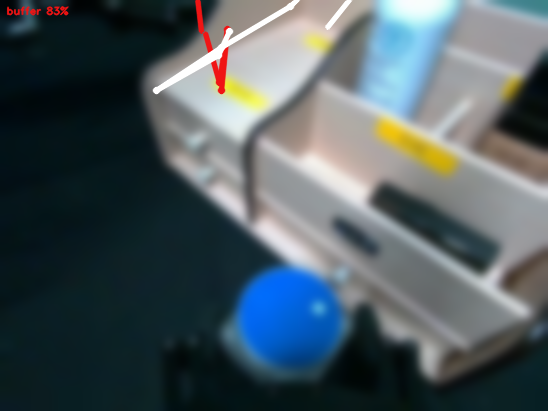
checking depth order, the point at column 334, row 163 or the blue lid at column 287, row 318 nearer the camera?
The blue lid at column 287, row 318.
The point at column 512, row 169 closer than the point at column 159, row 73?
Yes.
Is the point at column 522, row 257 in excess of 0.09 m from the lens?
Yes.
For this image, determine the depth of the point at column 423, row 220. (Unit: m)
0.199 m.
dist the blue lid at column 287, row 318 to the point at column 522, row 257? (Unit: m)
0.134 m.
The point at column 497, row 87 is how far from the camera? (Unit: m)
0.200 m.
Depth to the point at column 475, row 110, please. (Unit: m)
0.216 m.
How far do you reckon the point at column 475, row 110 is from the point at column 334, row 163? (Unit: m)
0.097 m.
